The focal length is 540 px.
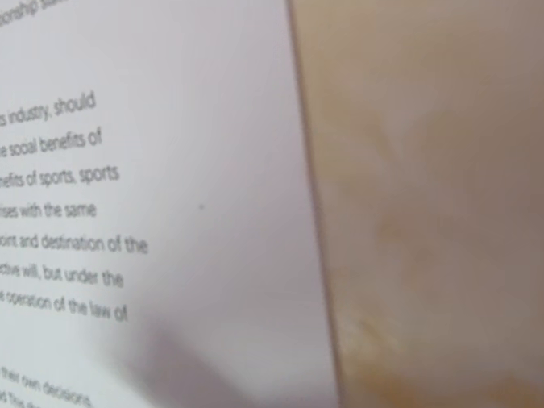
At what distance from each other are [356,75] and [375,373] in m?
0.037

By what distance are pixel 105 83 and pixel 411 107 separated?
0.048 meters

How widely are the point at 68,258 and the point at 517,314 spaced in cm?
7.3

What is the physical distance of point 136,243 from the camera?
95mm

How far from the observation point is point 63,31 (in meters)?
0.090

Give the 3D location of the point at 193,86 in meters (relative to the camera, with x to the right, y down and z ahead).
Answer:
(-0.012, -0.017, 0.082)

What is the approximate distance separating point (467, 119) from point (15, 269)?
92 millimetres

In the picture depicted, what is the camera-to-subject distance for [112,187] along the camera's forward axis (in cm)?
9.4

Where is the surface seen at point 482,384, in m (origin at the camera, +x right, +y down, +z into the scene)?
(0.023, 0.019, 0.075)

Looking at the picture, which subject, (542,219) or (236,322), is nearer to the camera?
(542,219)

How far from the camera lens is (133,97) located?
0.087 meters

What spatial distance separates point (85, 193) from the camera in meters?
0.097

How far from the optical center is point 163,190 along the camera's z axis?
8.9 centimetres

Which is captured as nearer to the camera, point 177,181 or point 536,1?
point 536,1

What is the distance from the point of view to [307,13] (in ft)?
0.241

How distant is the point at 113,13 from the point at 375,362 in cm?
6.2

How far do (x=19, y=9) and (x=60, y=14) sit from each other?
11 mm

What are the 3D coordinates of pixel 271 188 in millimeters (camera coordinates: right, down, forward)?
(-1, -2, 81)

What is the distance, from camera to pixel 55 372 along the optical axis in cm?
11.4

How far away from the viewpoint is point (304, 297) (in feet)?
0.273
